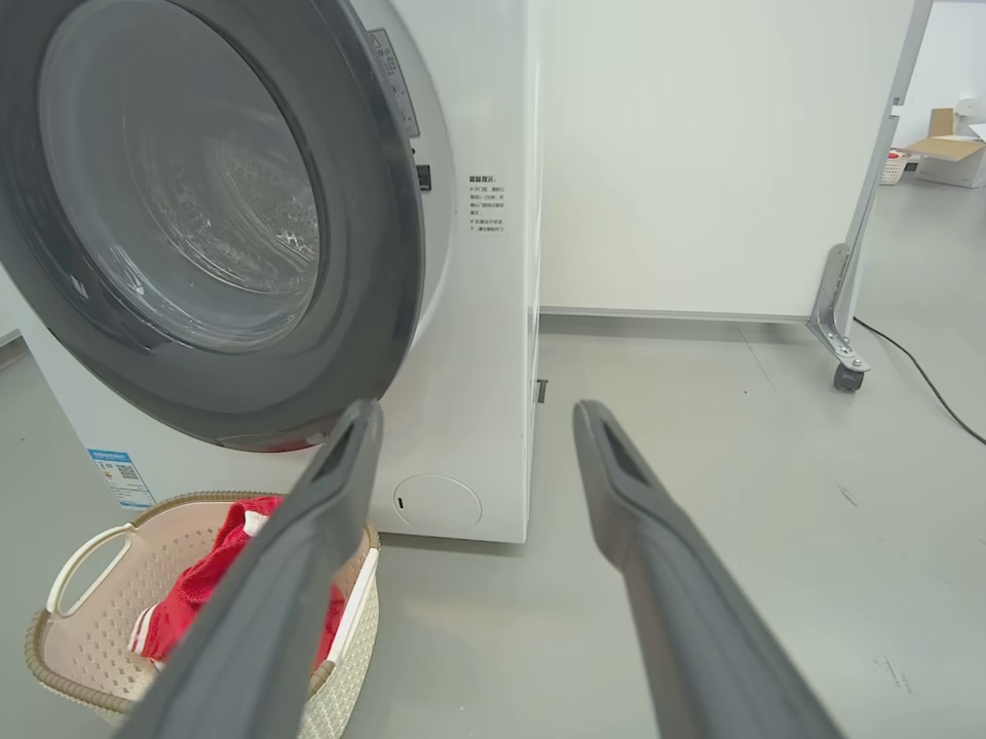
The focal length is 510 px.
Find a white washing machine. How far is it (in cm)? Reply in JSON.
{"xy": [245, 162], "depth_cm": 45.0}
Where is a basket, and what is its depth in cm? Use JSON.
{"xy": [81, 660], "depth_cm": 43.4}
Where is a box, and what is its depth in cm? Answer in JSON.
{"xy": [962, 160], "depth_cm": 214.7}
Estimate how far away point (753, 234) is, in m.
0.928
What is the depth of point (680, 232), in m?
0.954
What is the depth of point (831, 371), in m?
0.953
